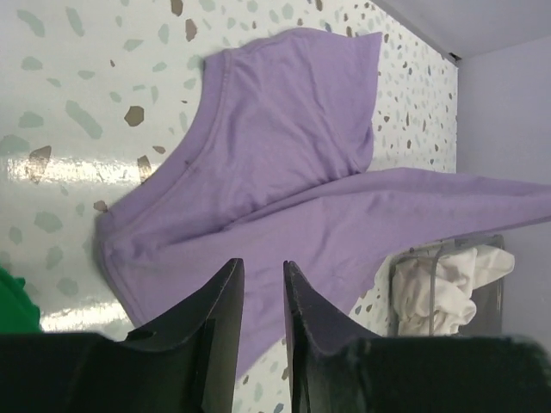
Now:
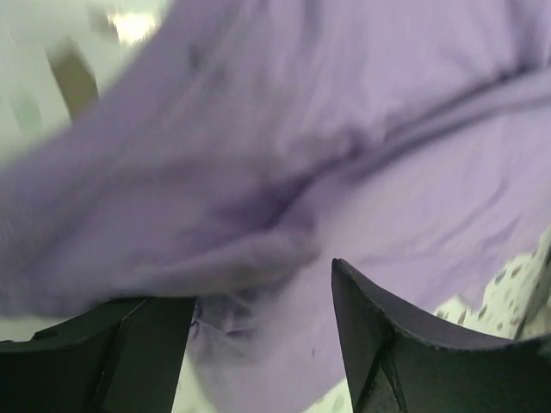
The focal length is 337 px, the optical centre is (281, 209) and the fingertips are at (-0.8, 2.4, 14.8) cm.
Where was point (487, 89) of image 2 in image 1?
[315, 187]
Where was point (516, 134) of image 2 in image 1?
[329, 207]
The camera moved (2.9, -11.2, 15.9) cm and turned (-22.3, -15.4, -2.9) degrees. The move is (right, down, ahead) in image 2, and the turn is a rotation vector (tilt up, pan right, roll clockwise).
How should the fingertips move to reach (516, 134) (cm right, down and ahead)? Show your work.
In image 1: (329, 207)
Lens distortion: small
Corrected for the turn = (329, 207) rotated by (22.3, 15.4, 2.9) degrees = (441, 67)
Parallax in x = 441 - 516 = -75 px
Pixels from centre = 441 - 281 = 160 px
Depth = (focal length * move right - pixels from centre * move ahead) / parallax = (337 * 2.9 - 160 * 15.9) / (-75) = (977.3 - 2544) / (-75) = -1566.7 / (-75) = 20.9 cm
Right of the camera ≈ 14.9 cm
Down from the camera ≈ -4.7 cm
From the fingertips = (right, down, depth) - fingertips = (14.9, -4.7, 20.9) - (-0.8, 2.4, 14.8) = (15.7, -7.1, 6.1) cm
Between the fingers? no
